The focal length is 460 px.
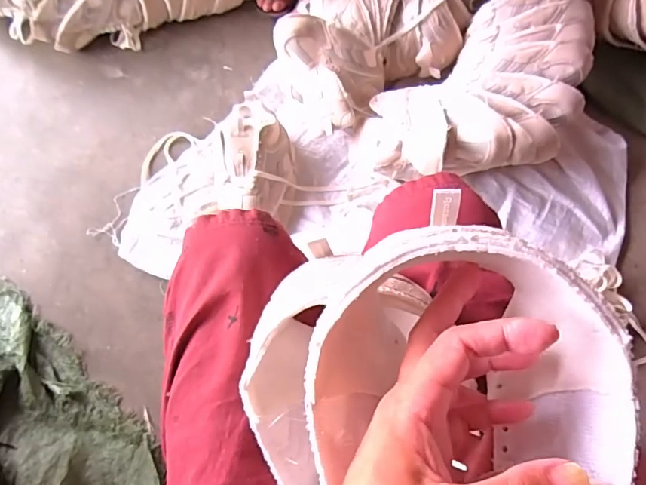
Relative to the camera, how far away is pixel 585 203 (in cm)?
83.5

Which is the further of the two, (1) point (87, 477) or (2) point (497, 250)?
(1) point (87, 477)

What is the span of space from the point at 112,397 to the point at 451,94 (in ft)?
2.484

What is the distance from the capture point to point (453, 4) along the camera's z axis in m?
0.815

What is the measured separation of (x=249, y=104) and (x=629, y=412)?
75.5 cm

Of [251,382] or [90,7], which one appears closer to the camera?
[251,382]

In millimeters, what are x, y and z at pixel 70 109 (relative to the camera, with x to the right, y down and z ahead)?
(-503, -263, 935)

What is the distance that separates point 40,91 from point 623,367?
107.7cm

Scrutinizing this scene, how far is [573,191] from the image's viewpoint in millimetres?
841

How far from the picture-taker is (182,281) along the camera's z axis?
0.383m

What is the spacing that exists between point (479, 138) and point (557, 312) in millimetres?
511

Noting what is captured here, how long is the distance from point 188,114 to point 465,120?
529 millimetres

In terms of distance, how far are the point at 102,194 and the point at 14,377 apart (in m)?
0.354

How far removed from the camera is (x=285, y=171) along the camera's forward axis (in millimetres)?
842

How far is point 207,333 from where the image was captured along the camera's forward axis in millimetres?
361

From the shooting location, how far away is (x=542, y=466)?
0.189 m

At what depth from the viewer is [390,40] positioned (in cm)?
81.9

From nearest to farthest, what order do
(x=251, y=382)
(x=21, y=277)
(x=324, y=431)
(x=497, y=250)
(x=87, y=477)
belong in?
(x=497, y=250) → (x=324, y=431) → (x=251, y=382) → (x=87, y=477) → (x=21, y=277)

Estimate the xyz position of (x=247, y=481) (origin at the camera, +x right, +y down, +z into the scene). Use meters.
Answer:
(-0.055, 0.175, 0.333)

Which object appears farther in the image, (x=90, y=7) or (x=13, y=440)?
(x=90, y=7)

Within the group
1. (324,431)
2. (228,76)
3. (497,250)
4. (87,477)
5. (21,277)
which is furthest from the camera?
(228,76)

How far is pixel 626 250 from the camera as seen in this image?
0.840 meters

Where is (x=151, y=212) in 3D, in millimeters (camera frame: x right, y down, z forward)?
(-309, -53, 840)
